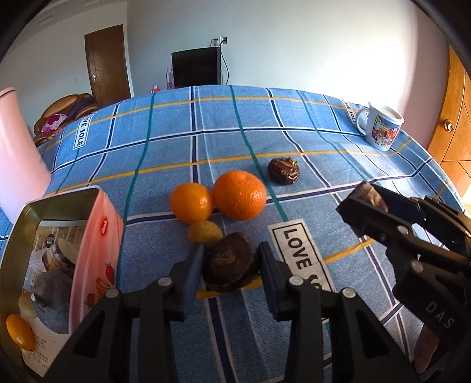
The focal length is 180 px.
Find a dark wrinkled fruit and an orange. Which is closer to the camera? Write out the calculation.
Dark wrinkled fruit: at (232, 264), depth ≈ 10.3 cm
Orange: at (239, 194), depth ≈ 14.3 cm
Comparison: 10.3 < 14.3
Answer: dark wrinkled fruit
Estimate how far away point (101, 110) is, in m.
0.27
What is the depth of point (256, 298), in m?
0.11
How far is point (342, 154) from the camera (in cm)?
25.1
